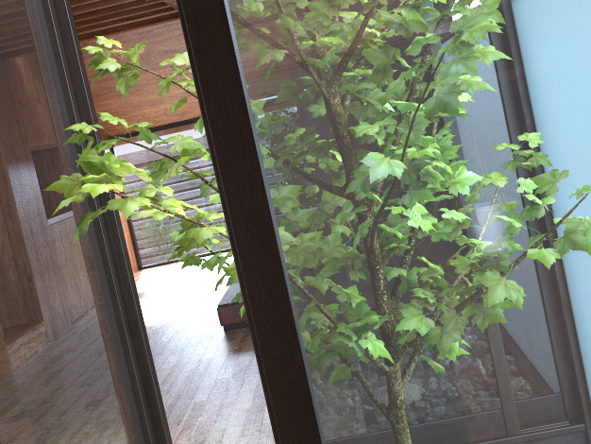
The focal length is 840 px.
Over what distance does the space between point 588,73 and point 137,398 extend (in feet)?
8.15

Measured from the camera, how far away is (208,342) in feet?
18.0

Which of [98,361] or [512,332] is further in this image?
[98,361]

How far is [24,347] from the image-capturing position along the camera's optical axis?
87.7 inches

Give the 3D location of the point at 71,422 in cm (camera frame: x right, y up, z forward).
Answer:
(-65, -58, 245)

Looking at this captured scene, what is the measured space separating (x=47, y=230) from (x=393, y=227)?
6.03 ft

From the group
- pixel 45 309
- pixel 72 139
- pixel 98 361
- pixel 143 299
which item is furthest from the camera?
pixel 143 299

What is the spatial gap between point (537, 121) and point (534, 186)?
0.23ft

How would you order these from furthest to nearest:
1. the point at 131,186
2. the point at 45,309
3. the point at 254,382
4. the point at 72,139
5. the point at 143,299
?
the point at 131,186, the point at 143,299, the point at 254,382, the point at 45,309, the point at 72,139

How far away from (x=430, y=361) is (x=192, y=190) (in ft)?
28.3

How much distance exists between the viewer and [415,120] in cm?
92

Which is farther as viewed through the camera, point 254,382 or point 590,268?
point 254,382

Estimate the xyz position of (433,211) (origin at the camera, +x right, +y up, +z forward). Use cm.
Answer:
(15, 1, 93)

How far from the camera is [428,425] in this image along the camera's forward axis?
0.96 meters

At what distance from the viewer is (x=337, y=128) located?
36.4 inches

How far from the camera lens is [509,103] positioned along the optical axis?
911 millimetres

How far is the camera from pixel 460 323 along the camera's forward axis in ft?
3.10

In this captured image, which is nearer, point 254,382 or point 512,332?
point 512,332

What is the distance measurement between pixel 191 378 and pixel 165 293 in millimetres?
3003

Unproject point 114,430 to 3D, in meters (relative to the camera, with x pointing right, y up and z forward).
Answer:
(-0.60, -0.69, 2.81)

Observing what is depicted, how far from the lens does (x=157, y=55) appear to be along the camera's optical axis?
26.8 ft

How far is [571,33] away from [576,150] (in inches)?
5.0

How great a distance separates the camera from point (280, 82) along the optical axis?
0.92m
